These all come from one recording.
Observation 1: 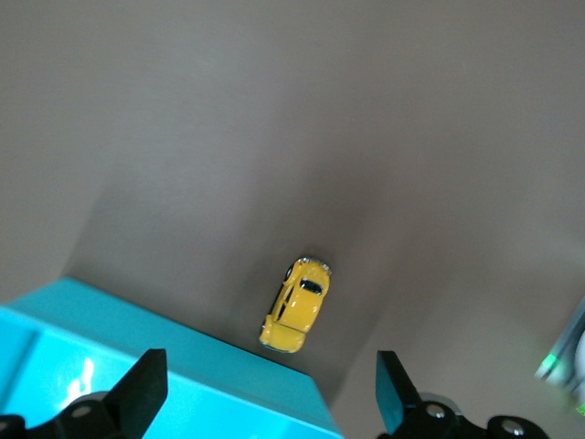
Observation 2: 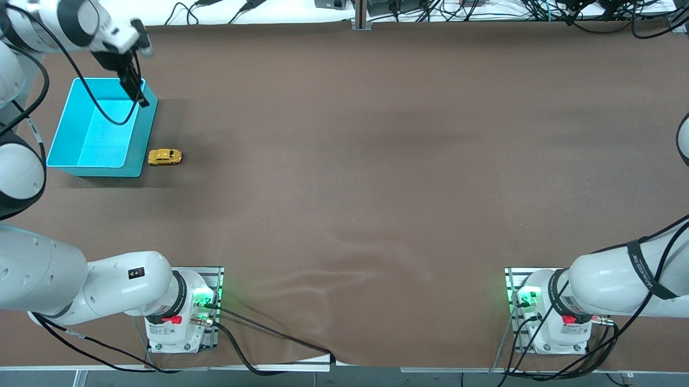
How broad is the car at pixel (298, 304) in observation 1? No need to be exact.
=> Just about 5 cm.
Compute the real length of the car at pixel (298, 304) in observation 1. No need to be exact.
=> About 11 cm.
